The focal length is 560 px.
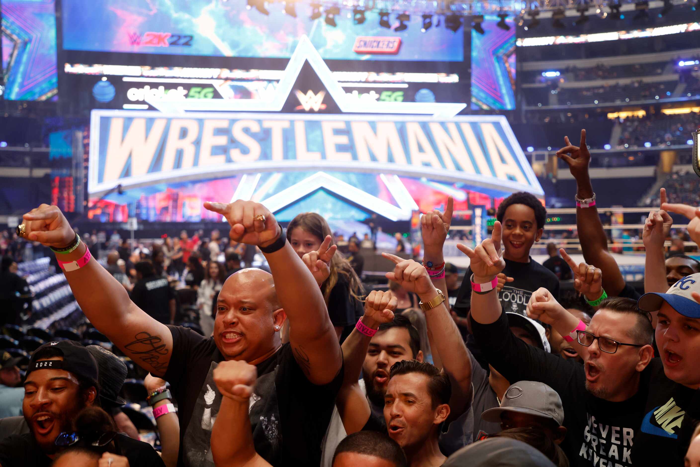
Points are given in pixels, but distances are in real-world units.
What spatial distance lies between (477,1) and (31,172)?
14182 millimetres

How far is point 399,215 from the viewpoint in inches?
521

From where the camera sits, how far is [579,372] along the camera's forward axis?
190 cm

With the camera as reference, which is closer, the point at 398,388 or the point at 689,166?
the point at 398,388

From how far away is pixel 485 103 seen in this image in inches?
580

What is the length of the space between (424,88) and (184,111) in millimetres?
6000

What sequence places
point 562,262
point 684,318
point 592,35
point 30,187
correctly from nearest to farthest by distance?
point 684,318 → point 562,262 → point 30,187 → point 592,35

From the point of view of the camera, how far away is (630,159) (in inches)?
884

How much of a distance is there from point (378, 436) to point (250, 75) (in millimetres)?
13552

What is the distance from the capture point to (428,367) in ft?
5.91

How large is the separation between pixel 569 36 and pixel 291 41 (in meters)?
10.1

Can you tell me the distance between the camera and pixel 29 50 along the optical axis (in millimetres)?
13922

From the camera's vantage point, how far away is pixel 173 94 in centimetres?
1332

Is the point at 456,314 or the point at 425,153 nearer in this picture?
the point at 456,314

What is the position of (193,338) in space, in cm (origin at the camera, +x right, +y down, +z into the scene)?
(-50, 34, 180)

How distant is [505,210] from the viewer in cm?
282

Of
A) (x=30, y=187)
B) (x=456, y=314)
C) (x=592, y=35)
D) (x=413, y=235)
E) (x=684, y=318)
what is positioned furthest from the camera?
(x=592, y=35)

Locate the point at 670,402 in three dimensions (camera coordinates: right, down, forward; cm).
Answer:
(87, 46, 151)

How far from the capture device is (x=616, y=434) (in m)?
1.64

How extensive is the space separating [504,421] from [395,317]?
619 millimetres

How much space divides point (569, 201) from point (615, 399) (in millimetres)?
19867

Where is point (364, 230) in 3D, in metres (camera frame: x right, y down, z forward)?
(0.37, -0.09, 14.34)

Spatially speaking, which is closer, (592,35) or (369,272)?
(369,272)
